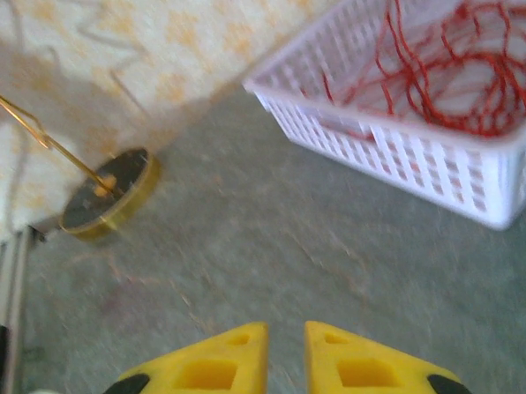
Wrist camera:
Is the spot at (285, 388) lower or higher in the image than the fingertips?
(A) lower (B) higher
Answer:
A
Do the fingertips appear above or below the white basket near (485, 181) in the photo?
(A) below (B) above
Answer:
A
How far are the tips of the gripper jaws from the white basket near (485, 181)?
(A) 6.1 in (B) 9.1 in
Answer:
A
